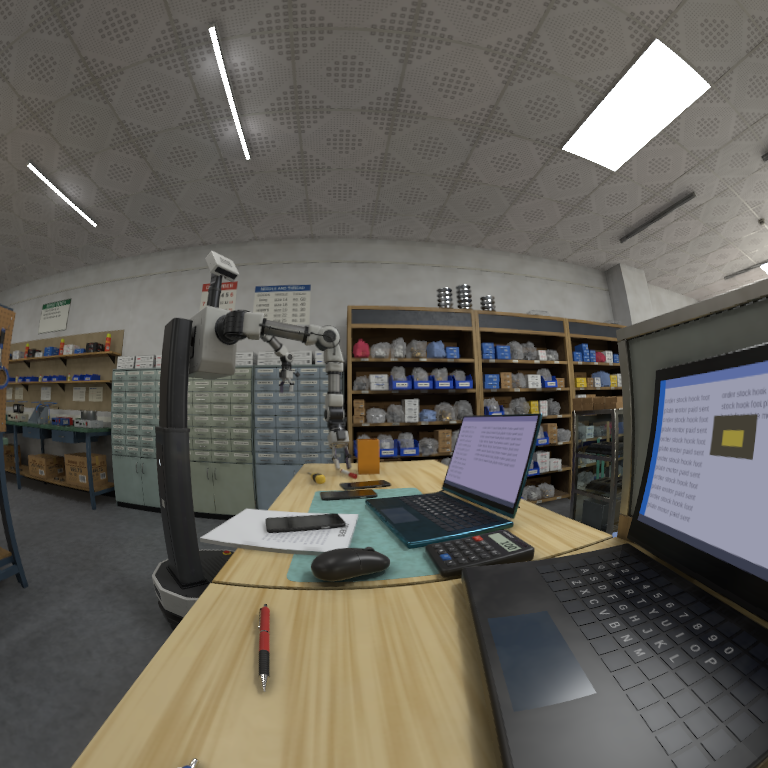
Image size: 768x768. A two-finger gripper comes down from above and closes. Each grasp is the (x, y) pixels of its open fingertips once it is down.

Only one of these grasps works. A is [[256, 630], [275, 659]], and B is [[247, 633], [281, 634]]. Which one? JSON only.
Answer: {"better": "B", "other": "slips"}

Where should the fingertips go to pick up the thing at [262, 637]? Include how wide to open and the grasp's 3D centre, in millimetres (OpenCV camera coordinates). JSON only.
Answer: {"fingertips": [[249, 644], [281, 643]], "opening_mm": 32, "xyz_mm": [-111, 244, 225]}

